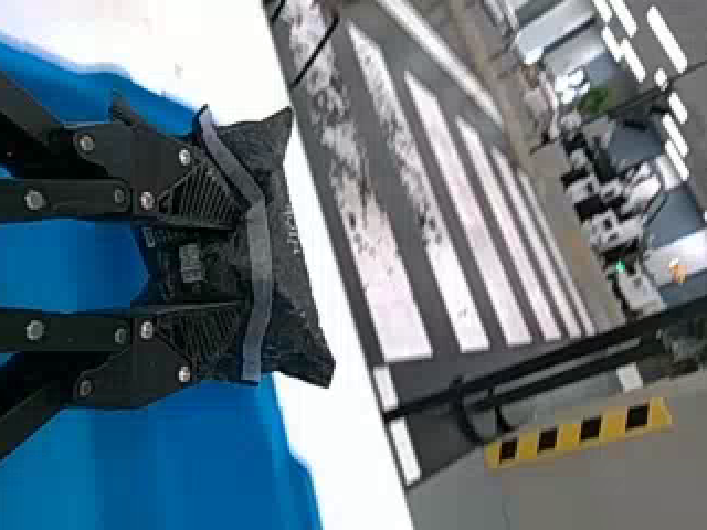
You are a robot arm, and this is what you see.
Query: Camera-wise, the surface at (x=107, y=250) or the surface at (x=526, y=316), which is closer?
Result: surface at (x=107, y=250)
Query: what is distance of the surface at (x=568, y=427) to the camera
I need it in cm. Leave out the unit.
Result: 194
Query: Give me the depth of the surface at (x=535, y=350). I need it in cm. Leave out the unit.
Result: 341
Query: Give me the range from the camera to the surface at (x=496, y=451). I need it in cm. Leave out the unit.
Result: 213
